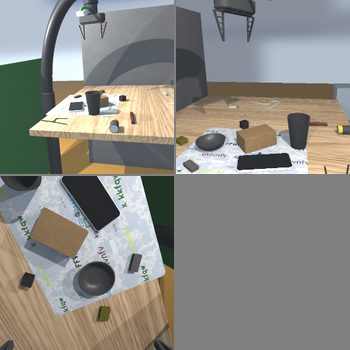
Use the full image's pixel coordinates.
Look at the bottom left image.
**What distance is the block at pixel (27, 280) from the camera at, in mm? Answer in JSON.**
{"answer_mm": 440}

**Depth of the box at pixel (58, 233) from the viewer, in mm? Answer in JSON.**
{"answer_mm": 393}

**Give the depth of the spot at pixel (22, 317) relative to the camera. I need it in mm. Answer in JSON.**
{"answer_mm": 502}

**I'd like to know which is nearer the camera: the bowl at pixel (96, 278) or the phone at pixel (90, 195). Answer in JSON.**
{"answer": "phone"}

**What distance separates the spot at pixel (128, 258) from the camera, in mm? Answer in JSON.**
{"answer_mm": 483}

